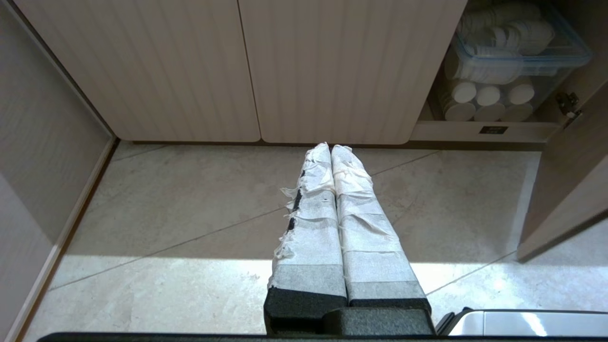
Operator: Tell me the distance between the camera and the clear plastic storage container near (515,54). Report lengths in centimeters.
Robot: 76.1 cm
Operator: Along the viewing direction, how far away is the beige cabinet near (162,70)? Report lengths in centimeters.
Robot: 70.7 cm
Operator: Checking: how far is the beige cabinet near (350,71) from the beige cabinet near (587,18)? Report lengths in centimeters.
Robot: 62.4 cm
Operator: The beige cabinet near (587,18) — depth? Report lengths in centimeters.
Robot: 76.7 cm
